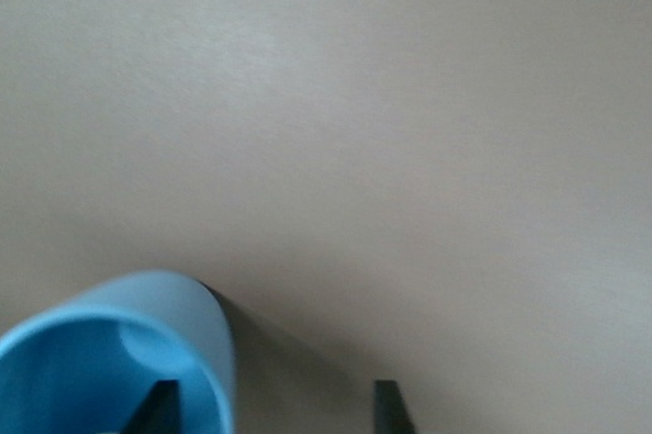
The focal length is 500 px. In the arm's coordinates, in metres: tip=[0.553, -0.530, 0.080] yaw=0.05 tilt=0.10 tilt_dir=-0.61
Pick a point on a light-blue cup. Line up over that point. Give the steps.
Light-blue cup: at (66, 377)
Where the gripper would land: (273, 320)
Error right in the image: about -0.081 m
Error up in the image: about -0.003 m
Image right, in the arm's axes = (cos(yaw), sin(yaw)) = (cos(0.05), sin(0.05)) = (0.999, 0.050)
Image up, in the arm's axes = (-sin(yaw), cos(yaw)) = (-0.050, 0.999)
Move = error right * image right + error up * image up = -0.081 * (0.999, 0.050) + (-0.003) * (-0.050, 0.999) = (-0.081, -0.007) m
New position = tip + move = (0.553, -0.530) + (-0.081, -0.007) = (0.472, -0.537) m
Length of the move = sqrt((-0.081)^2 + (-0.007)^2) = 0.081 m
Already lined up (within 0.02 m)? 0.081 >= 0.02, so no
